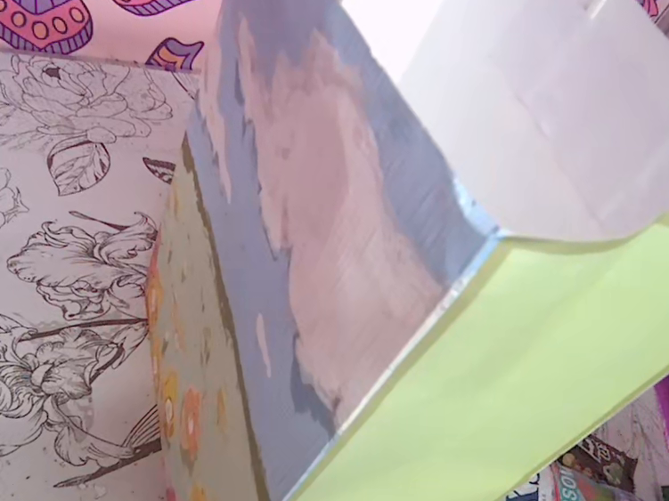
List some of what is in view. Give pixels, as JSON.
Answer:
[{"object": "small dark packet", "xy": [602, 461]}]

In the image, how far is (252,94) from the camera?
0.206 metres

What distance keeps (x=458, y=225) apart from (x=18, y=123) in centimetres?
44.3

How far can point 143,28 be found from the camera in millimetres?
579

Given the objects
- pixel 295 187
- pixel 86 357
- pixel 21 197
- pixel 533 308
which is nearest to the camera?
pixel 533 308

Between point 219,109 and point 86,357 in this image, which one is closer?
point 219,109

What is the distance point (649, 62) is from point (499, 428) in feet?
0.441

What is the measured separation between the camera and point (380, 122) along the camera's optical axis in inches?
5.39

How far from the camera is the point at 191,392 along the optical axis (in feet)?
0.908

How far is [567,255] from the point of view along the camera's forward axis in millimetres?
124

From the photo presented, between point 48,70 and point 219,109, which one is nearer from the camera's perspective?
point 219,109

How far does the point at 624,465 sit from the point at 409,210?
41.9 centimetres

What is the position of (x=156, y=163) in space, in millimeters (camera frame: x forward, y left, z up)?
(490, 148, 64)

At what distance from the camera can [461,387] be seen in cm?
15.3

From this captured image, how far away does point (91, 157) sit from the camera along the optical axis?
0.465 m

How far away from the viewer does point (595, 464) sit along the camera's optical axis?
1.435 ft

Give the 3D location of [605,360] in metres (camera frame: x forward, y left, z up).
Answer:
(0.169, -0.073, -0.029)

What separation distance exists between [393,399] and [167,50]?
536 millimetres
